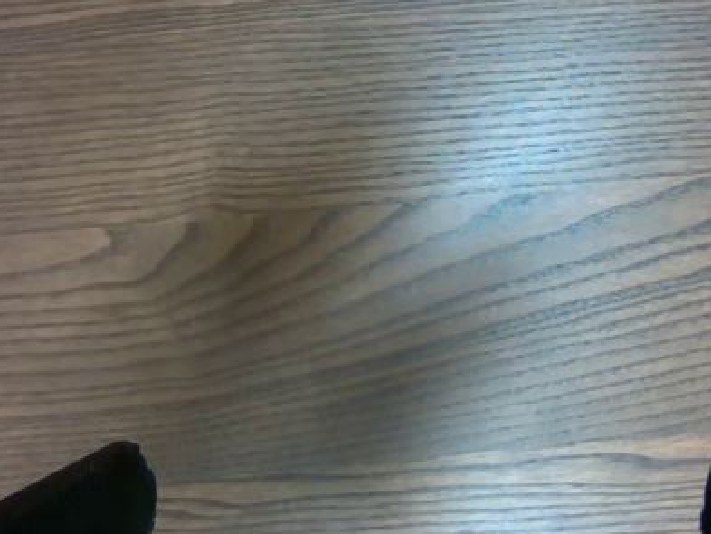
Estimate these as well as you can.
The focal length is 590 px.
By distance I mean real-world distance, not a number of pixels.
Operator: The spot at pixel <556, 40> and the spot at pixel <15, 160>: distance? Use a full sentence.
Robot: The actual distance between the spot at pixel <556, 40> and the spot at pixel <15, 160> is close to 240 mm.
Operator: Estimate depth: the spot at pixel <20, 238>. Use a full sentence.
Robot: By my estimate, the spot at pixel <20, 238> is 279 mm from the camera.
Operator: Please give distance of the spot at pixel <152, 310> from the spot at pixel <686, 163>. Use a full sentence.
Robot: Taking depth into account, the spot at pixel <152, 310> and the spot at pixel <686, 163> are 247 mm apart.
Operator: Guess how far the spot at pixel <556, 40> is from the lens. Use a full sentence.
Robot: Along the camera's viewing axis, the spot at pixel <556, 40> is 244 mm out.
Operator: The spot at pixel <467, 169> is how far from the spot at pixel <614, 299>? Use a full sentence.
Robot: The segment joining the spot at pixel <614, 299> and the spot at pixel <467, 169> has a length of 89 mm.
